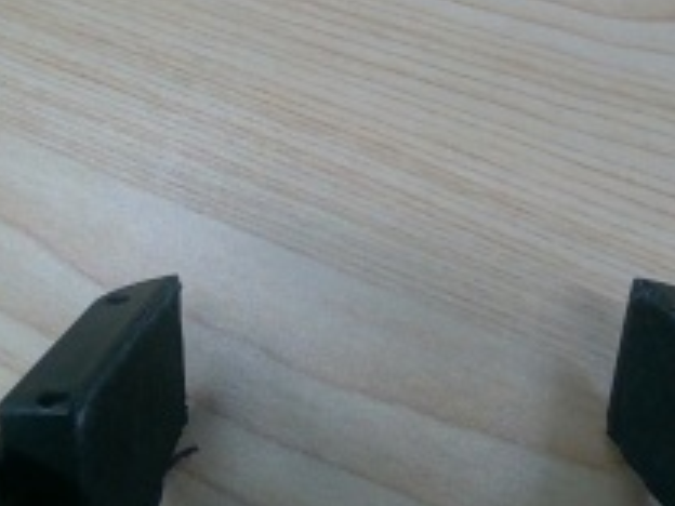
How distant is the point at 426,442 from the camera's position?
10.4 cm

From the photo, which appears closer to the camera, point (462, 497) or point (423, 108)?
point (462, 497)

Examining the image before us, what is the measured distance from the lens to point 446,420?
106 mm

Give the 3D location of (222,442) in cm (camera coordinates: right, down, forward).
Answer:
(-1.7, 2.9, 10.4)

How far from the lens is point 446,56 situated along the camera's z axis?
0.15 m

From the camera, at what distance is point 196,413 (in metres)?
0.11

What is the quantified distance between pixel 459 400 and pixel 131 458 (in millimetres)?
53

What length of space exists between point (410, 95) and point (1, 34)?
0.287ft

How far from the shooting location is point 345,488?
0.330 feet

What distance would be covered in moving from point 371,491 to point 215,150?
0.227ft

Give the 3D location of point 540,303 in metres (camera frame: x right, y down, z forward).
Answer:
(0.034, 0.008, 0.117)

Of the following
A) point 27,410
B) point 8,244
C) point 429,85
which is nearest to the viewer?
point 27,410

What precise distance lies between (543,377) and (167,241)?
67 mm

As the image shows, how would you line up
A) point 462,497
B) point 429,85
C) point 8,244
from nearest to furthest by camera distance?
point 462,497 < point 8,244 < point 429,85

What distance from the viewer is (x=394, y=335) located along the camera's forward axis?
11.4 cm

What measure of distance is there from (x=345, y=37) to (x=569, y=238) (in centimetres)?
6.3

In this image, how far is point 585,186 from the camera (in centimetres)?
13.0

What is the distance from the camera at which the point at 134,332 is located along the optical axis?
78 millimetres

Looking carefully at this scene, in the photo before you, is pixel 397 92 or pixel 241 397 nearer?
pixel 241 397

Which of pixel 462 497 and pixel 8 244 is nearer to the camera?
pixel 462 497

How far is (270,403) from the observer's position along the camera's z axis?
10.7cm

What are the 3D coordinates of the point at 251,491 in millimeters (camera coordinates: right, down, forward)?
(-12, 35, 100)
